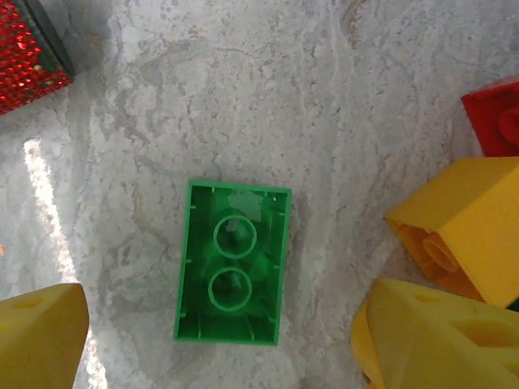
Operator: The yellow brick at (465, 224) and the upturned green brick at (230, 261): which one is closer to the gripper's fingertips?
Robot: the upturned green brick
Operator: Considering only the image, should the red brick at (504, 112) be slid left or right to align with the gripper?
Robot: left
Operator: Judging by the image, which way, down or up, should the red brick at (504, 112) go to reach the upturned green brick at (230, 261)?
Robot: down
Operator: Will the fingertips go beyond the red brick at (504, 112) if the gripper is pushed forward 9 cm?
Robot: yes
